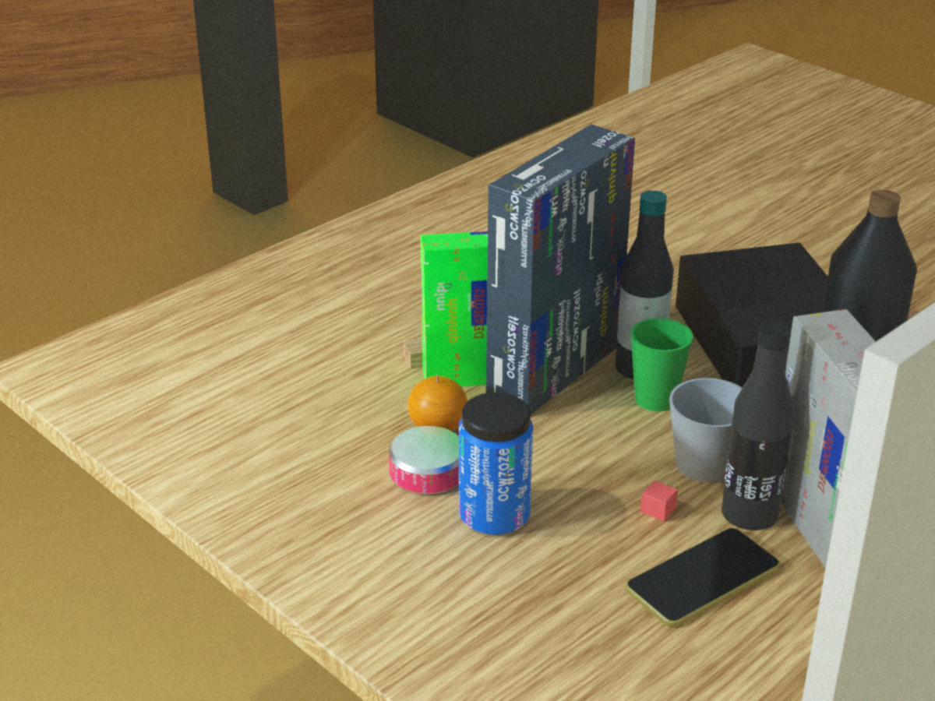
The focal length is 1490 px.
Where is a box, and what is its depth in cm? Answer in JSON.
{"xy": [556, 263], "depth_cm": 164.2}
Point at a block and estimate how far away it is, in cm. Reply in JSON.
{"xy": [658, 501], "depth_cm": 154.9}
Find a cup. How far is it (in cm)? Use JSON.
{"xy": [658, 361], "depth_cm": 167.5}
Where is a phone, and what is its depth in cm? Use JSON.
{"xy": [702, 576], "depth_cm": 147.6}
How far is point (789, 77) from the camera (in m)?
2.538
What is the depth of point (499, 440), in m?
1.470
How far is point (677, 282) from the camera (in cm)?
196.8
